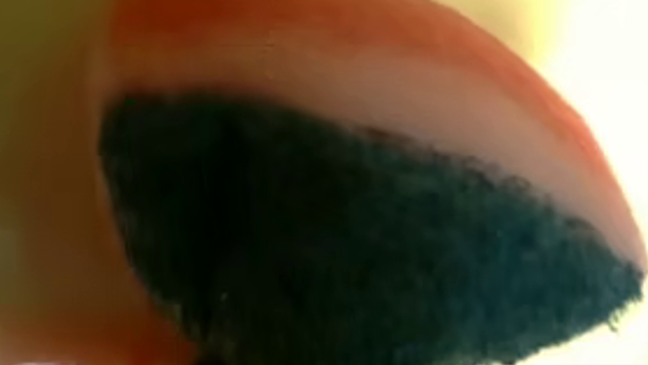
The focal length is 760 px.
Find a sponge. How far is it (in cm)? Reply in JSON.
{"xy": [379, 233], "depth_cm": 8.2}
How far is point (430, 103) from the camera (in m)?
0.083
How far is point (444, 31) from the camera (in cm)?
8.6
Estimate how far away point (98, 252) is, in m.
0.085
